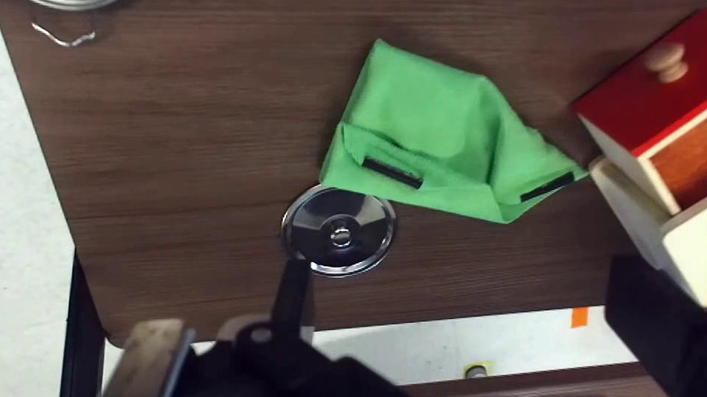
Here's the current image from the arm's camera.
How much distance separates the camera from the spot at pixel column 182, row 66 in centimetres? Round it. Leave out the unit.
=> 38
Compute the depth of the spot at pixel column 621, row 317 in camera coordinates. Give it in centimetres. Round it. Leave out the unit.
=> 15
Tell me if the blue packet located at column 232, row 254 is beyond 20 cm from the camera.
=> Not in view
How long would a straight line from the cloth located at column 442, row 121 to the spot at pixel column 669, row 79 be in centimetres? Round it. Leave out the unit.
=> 15
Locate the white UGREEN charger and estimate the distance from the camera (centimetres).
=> Not visible
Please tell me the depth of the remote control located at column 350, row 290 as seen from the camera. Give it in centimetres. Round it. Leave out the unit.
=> Not found
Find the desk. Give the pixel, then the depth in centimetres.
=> column 208, row 136, 41 cm
